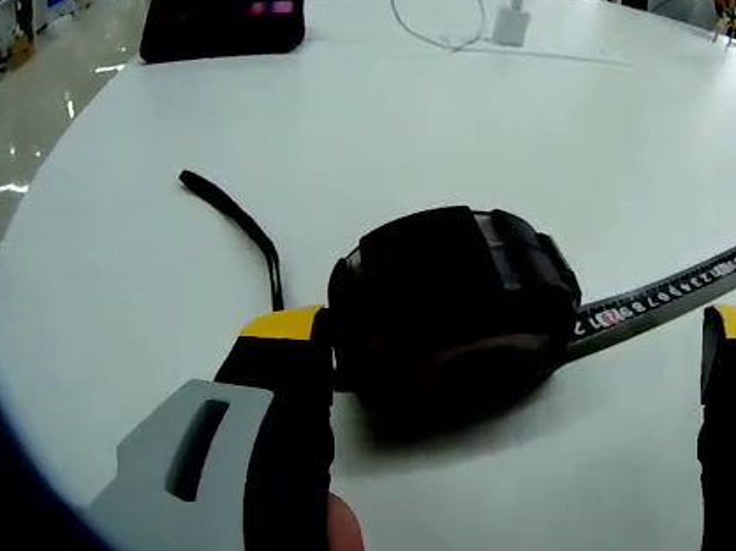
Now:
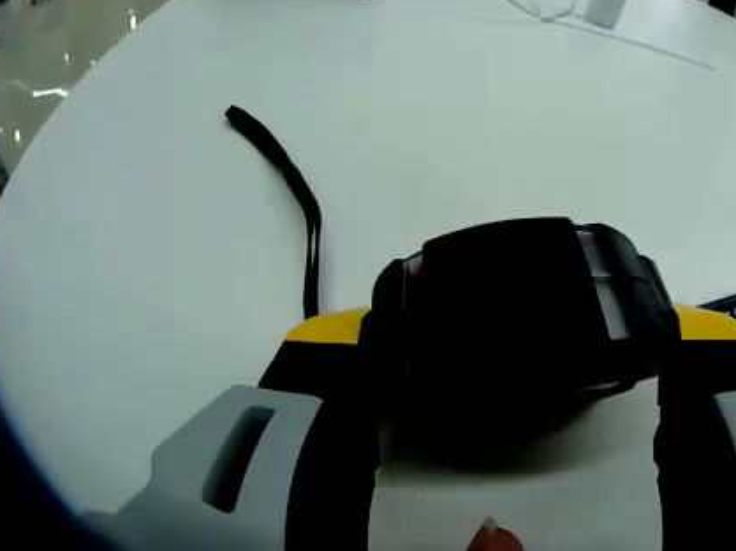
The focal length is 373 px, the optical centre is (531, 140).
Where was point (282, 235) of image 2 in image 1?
[243, 273]
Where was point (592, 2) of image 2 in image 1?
[498, 24]
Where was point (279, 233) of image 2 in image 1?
[240, 272]
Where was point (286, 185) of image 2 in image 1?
[242, 232]
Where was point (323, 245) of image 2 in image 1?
[282, 275]
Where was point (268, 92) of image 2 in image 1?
[214, 153]
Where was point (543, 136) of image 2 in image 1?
[461, 154]
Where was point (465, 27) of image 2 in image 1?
[381, 68]
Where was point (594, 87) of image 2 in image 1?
[506, 102]
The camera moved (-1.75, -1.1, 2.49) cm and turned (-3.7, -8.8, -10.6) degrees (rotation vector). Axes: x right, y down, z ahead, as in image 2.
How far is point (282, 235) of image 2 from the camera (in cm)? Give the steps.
Match in image 1: (243, 273)
Lens distortion: too large to triangulate
Depth by eye ≈ 14.4 cm
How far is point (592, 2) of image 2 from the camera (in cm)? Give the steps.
Match in image 1: (498, 24)
Lens distortion: too large to triangulate
Depth by eye ≈ 48.4 cm
